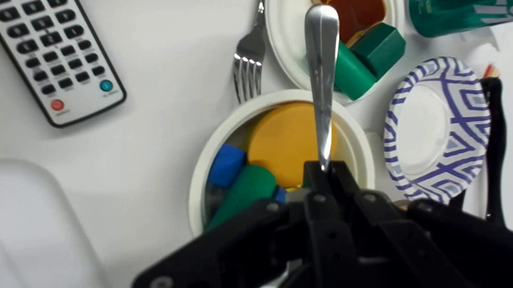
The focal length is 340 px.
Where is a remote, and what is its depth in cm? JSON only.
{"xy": [33, 11], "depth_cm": 20.5}
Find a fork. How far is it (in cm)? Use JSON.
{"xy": [249, 55], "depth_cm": 28.3}
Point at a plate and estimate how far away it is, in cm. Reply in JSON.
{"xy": [436, 132], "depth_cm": 38.9}
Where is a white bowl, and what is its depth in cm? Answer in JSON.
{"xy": [353, 152], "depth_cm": 31.1}
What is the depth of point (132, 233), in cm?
26.5
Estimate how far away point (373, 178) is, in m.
0.312
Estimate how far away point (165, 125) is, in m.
0.265
